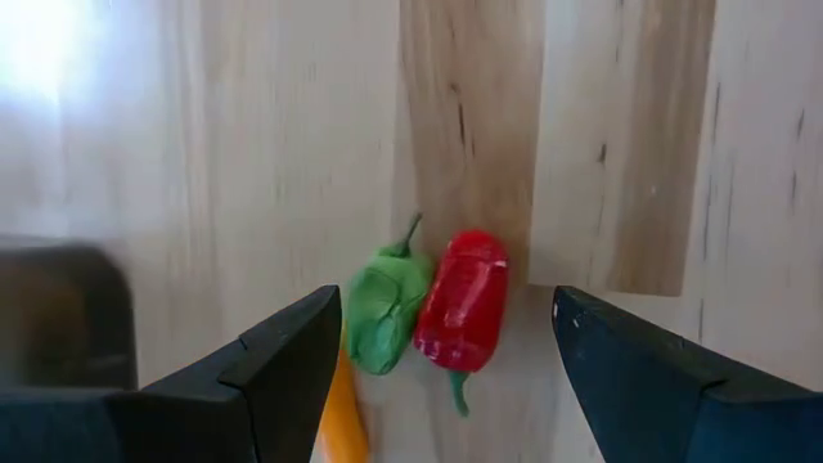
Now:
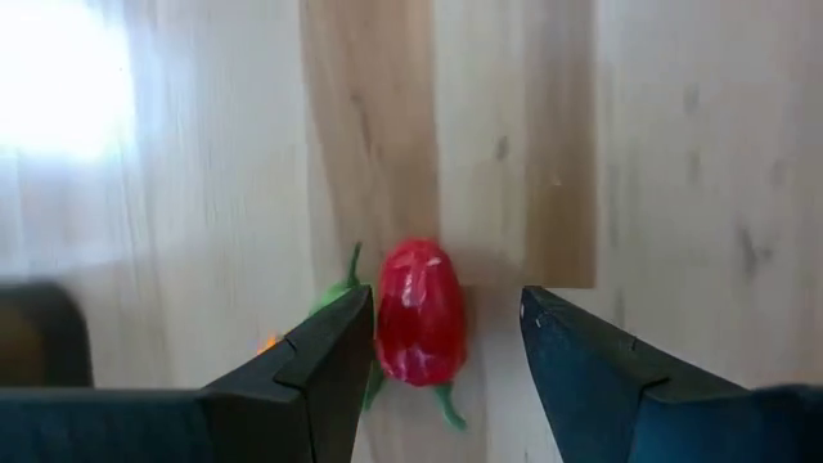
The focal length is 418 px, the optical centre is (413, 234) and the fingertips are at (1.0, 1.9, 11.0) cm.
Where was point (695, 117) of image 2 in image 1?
[800, 141]
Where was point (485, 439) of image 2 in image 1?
[552, 424]
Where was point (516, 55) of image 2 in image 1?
[626, 63]
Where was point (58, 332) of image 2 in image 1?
[98, 296]
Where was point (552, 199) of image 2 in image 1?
[646, 207]
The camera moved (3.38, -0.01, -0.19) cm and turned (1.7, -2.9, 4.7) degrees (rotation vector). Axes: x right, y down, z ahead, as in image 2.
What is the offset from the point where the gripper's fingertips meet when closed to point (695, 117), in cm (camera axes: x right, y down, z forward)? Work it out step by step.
Match in image 1: (800, 141)
Lens distortion: small
Corrected for the turn = (800, 141) rotated by (-1.7, 2.9, -4.7) degrees = (829, 116)
Disparity in x = 829 - 695 = 134 px
Pixels from centre = 829 - 413 = 416 px
Depth = (focal length · move right - pixels from centre · move ahead) / disparity = (418 · 3.38 - 416 · (-0.19)) / 134 = (1412.84 - (-79.04)) / 134 = 1491.88 / 134 = 11.1 cm
Right of the camera = (x - centre x) · depth / focal length = (695 - 413) · 11.1 / 418 = 7.5 cm
Down from the camera = (y - centre y) · depth / focal length = (117 - 234) · 11.1 / 418 = -3.1 cm
Offset = (right, down, depth) - fingertips = (7.5, -3.1, 11.1) - (1.0, 1.9, 11.0) = (6.5, -5.0, 0.1) cm
Between the fingers? no
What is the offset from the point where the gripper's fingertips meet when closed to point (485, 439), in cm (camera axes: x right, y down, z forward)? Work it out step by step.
Match in image 1: (552, 424)
Lens distortion: small
Corrected for the turn = (552, 424) rotated by (-1.7, 2.9, -4.7) degrees = (594, 430)
Disparity in x = 594 - 485 = 109 px
Pixels from centre = 594 - 413 = 181 px
Depth = (focal length · move right - pixels from centre · move ahead) / disparity = (418 · 3.38 - 181 · (-0.19)) / 109 = (1412.84 - (-34.39)) / 109 = 1447.23 / 109 = 13.3 cm
Right of the camera = (x - centre x) · depth / focal length = (485 - 413) · 13.3 / 418 = 2.3 cm
Down from the camera = (y - centre y) · depth / focal length = (439 - 234) · 13.3 / 418 = 6.5 cm
Offset = (right, down, depth) - fingertips = (2.3, 6.5, 13.3) - (1.0, 1.9, 11.0) = (1.3, 4.6, 2.3) cm
Between the fingers? no
